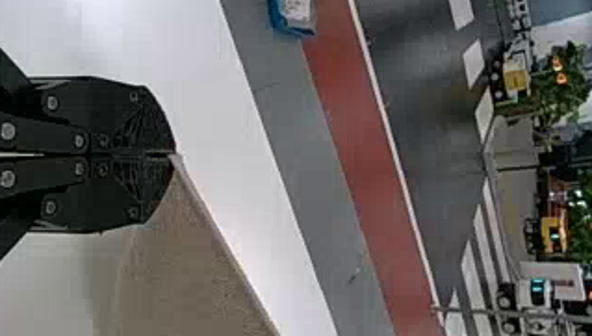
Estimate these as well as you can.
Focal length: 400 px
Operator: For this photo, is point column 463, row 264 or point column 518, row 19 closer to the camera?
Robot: Point column 463, row 264.
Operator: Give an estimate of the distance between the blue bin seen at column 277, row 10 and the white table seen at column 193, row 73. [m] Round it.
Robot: About 1.6 meters.
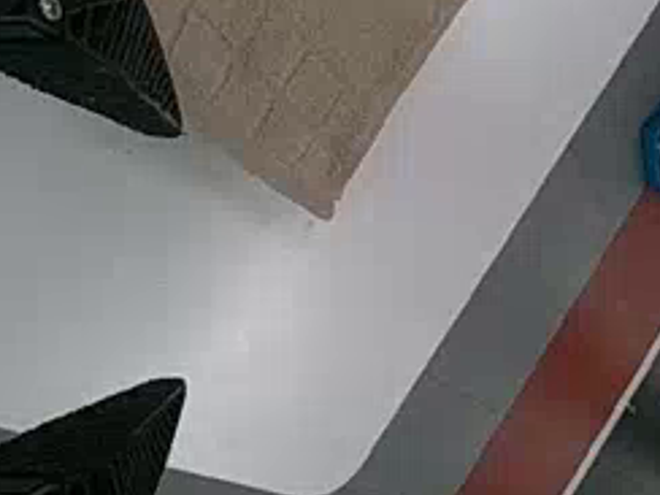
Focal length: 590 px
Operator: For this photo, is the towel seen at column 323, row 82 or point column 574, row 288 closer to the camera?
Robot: The towel seen at column 323, row 82.
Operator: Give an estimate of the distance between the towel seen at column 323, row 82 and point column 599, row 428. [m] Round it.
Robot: About 2.7 meters.
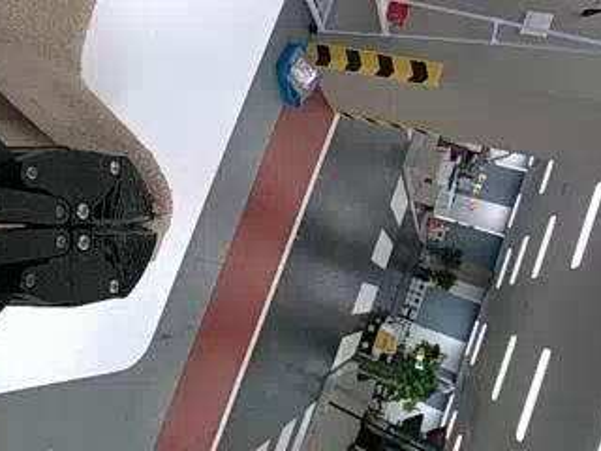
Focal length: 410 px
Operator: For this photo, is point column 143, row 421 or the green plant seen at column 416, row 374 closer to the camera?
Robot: Point column 143, row 421.
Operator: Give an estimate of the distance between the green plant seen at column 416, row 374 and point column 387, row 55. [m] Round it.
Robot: About 7.8 meters.
